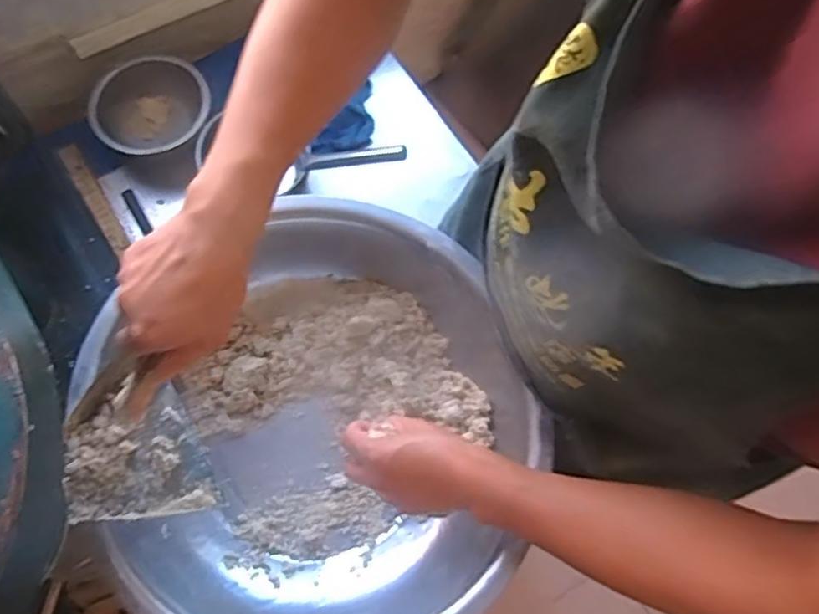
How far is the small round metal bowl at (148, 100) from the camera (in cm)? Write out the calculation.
Endpoints: (87, 106), (210, 106)
Actual span ~ 19.9 cm
Span in the image = 210 - 87 = 123 px
Focal length ~ 640 px
Depth = focal length * actual span / span in the image = 640 * 19.9 / 123 = 103.5 cm
